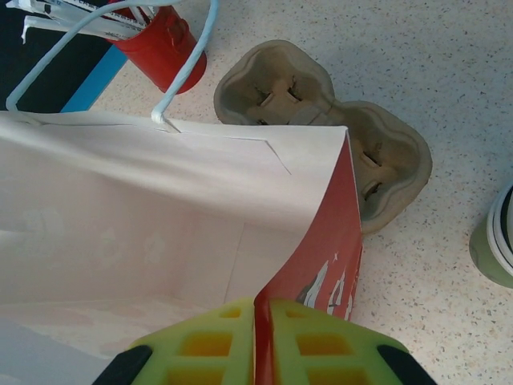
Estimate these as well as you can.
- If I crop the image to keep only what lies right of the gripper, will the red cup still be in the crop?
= no
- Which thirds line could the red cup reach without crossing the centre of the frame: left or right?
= left
